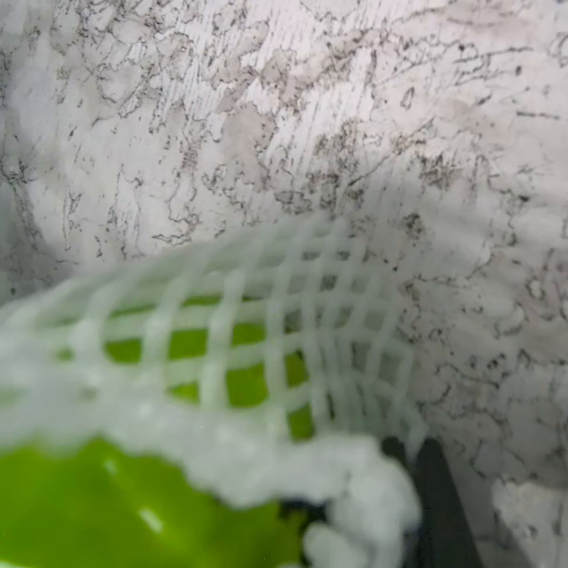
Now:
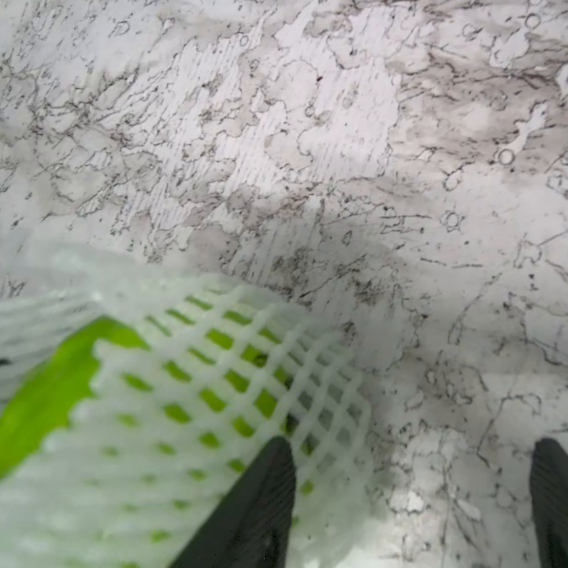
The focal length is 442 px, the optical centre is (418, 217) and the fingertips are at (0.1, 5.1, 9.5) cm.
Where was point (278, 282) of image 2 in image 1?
[321, 169]
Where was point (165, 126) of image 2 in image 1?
out of view
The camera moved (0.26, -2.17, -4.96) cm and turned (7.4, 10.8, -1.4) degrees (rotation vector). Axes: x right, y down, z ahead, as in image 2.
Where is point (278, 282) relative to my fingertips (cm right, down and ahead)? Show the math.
In image 1: (321, 169)
Lens distortion: small, but non-square pixels can throw off triangulation
Estimated depth ≈ 17.4 cm
Right of the camera ≈ -5.5 cm
Down from the camera ≈ 2.4 cm
Offset = (right, down, depth) - fingertips = (-5.5, 2.4, 17.4) - (0.1, 5.1, 9.5) = (-5.6, -2.7, 7.9) cm
If I closed now, would that point be between the fingertips? no
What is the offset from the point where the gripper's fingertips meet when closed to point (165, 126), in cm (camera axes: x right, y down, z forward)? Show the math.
In image 1: out of view, so can't triangulate
Estimated depth ≈ 22.3 cm
Right of the camera ≈ -12.8 cm
Down from the camera ≈ -4.3 cm
Offset = (right, down, depth) - fingertips = (-12.8, -4.3, 22.3) - (0.1, 5.1, 9.5) = (-12.9, -9.4, 12.8) cm
If I closed now, would that point be between the fingertips? no
